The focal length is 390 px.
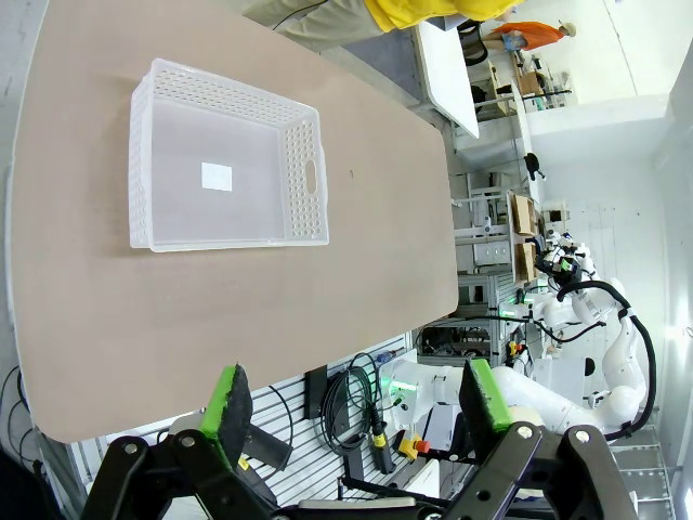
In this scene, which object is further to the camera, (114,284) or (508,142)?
(508,142)

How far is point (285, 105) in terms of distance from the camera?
531 millimetres

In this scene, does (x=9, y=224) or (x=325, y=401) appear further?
(x=325, y=401)

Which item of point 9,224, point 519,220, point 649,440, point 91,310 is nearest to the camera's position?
point 9,224

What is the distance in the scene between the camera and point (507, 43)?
341.8 cm

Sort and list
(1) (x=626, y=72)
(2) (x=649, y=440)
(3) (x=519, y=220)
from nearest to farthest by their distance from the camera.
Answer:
(3) (x=519, y=220) < (2) (x=649, y=440) < (1) (x=626, y=72)

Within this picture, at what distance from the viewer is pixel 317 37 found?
1205mm

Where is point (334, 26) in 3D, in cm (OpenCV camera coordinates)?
(-4.1, -79.8, 114.5)

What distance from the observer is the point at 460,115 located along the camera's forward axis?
1.487m

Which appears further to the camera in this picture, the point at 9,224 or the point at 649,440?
the point at 649,440

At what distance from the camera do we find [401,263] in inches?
36.08

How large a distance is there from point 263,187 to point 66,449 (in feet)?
1.638

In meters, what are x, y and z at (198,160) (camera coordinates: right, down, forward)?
(-0.194, -0.138, 0.480)

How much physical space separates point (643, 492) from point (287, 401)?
3.172m

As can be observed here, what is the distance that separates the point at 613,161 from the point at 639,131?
2.975ft

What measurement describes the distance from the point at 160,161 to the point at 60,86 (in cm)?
16.3

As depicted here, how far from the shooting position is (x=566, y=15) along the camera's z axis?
3.645 metres

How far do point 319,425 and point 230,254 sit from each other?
52.4 centimetres

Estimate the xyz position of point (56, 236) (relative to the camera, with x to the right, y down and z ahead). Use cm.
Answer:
(-29.9, -3.0, 32.7)

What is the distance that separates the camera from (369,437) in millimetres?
1010

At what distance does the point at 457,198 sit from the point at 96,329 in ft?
12.465

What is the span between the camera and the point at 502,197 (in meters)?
3.947

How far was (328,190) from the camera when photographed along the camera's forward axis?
27.82 inches
